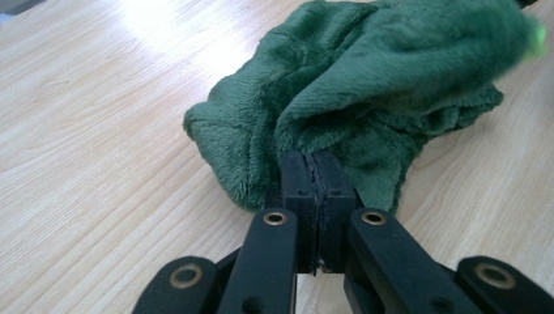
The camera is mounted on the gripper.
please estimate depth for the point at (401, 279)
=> Roughly 5.3 centimetres
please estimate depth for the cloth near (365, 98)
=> Roughly 9.1 centimetres
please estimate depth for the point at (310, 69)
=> Roughly 13.1 centimetres
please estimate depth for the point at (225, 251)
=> Roughly 15.1 centimetres
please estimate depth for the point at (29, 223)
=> Roughly 17.6 centimetres
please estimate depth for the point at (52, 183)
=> Roughly 19.1 centimetres
